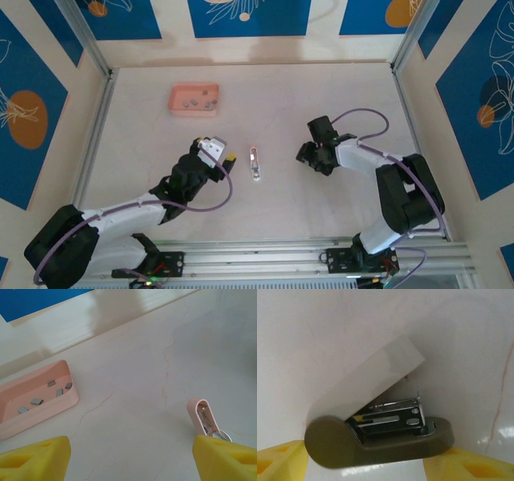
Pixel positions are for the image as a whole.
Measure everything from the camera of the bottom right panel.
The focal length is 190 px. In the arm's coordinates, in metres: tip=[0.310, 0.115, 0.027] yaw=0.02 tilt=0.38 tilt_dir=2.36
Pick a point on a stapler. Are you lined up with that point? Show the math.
Stapler: pixel (378, 454)
Going straight down, the gripper lands at: (365, 449)
Offset right in the picture ≈ 0.008 m
Offset up in the picture ≈ 0.007 m, after correcting for the viewing angle (in raw pixels, the point is below the landing spot)
Picture right, in the arm's axes = (cos(yaw), sin(yaw)) = (cos(0.02), sin(0.02)) = (1.000, 0.020)
Picture up, in the arm's axes = (-sin(yaw), cos(yaw)) = (-0.020, 1.000)
Move = offset right · picture right + offset up · picture up = 0.008 · (1.000, 0.020) + 0.007 · (-0.020, 1.000) = (0.008, 0.007) m
Goal = tip + move = (0.310, 0.115) + (0.008, 0.007) = (0.318, 0.122) m
Length of the move = √(0.008² + 0.007²) = 0.011 m
Lined up (within 0.02 m)? 0.011 < 0.02, so yes
